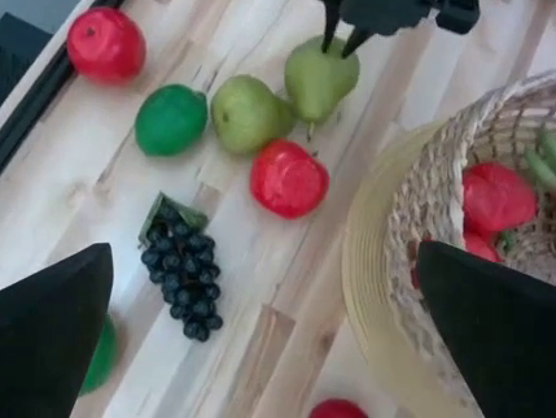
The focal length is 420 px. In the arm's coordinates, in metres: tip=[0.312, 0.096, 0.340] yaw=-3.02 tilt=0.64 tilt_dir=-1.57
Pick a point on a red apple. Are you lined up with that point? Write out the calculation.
Red apple: pixel (288, 178)
Where the gripper would land if lowered straight down: (212, 298)
Gap right in the picture ≈ 0.071 m
Gap up in the picture ≈ 0.110 m
Picture right, in the arm's axes = (cos(yaw), sin(yaw)) = (cos(-3.02), sin(-3.02)) = (-0.993, -0.121)
Picture up, in the arm's axes = (-sin(yaw), cos(yaw)) = (0.121, -0.993)
Move = gap right * picture right + gap up * picture up = 0.071 * (-0.993, -0.121) + 0.110 * (0.121, -0.993) = (-0.057, -0.118) m
Goal = tip + move = (0.312, 0.096) + (-0.057, -0.118) = (0.255, -0.022) m
Distance to move = sqrt((-0.057)^2 + (-0.118)^2) = 0.131 m
Lined up (within 0.02 m)? 0.131 >= 0.02, so no
